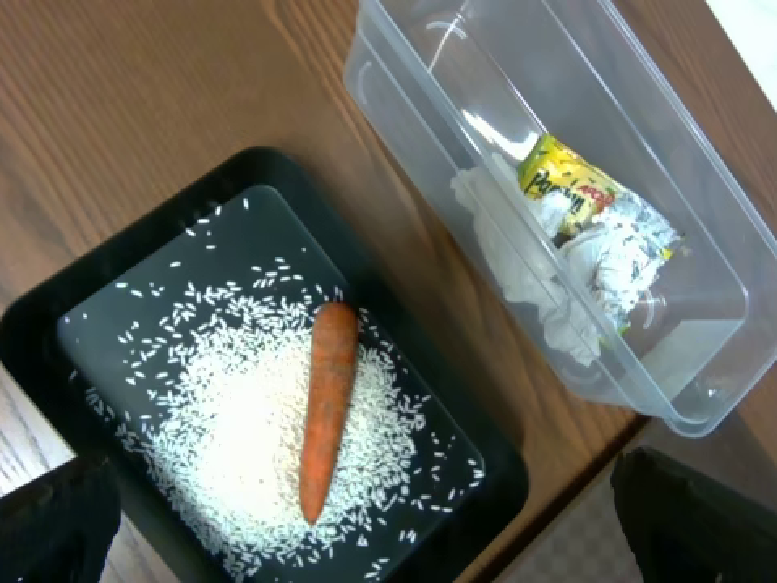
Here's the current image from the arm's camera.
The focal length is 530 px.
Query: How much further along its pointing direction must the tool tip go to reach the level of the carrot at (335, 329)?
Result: Approximately 20.0 centimetres.
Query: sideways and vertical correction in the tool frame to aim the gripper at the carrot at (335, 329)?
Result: Left 1.5 centimetres, down 8.5 centimetres.
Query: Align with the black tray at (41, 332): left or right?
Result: Left.
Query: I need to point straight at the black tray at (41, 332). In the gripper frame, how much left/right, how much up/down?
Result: Left 18.1 centimetres, down 7.7 centimetres.
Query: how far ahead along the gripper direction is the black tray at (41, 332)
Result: Approximately 18.3 centimetres.
